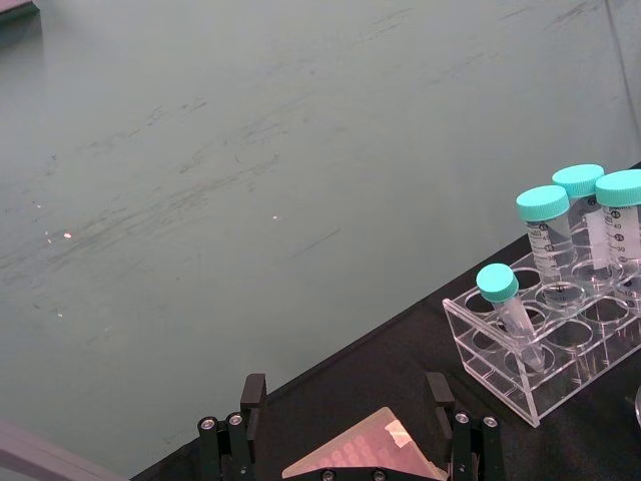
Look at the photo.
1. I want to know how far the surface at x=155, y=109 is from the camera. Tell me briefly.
It's about 64.2 centimeters away.
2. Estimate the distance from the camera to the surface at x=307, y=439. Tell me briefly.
I'd say 39.5 centimeters.
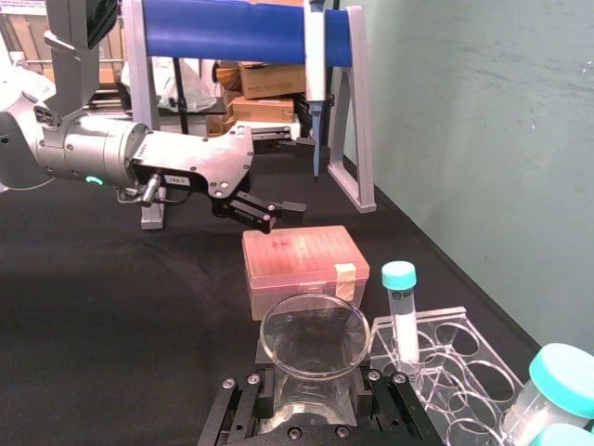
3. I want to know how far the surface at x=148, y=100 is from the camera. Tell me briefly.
It's about 43.7 centimeters away.
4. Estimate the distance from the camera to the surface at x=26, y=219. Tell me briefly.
I'd say 48.6 centimeters.
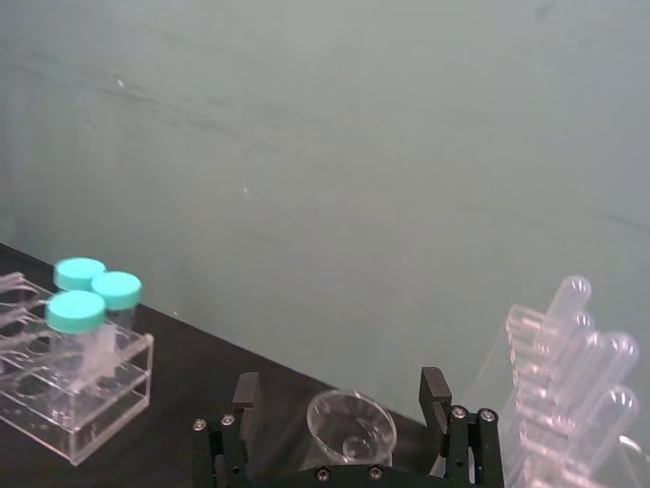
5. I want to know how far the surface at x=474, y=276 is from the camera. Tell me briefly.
It's about 71.5 centimeters away.
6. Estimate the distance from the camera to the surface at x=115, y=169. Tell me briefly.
I'd say 89.6 centimeters.
